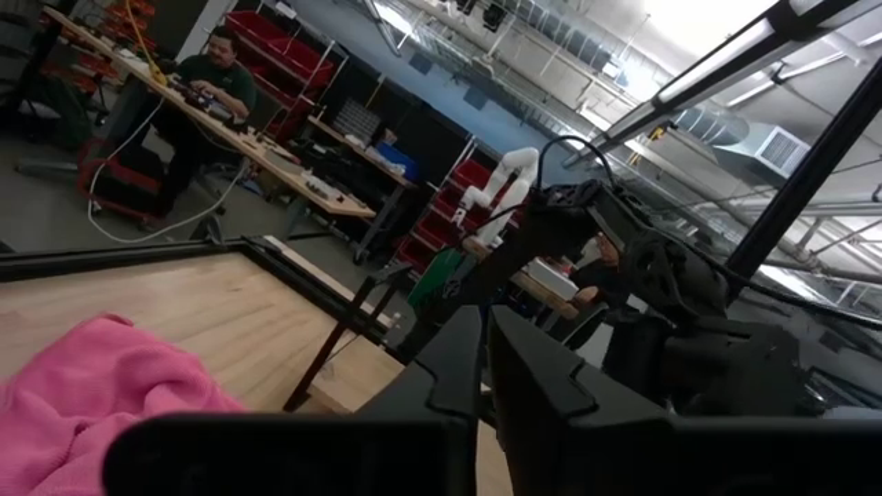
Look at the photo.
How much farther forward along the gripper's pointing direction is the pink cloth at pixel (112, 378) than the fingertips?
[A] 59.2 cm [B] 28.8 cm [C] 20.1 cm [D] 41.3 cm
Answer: C
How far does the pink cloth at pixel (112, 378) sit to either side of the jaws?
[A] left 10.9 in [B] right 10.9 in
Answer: A
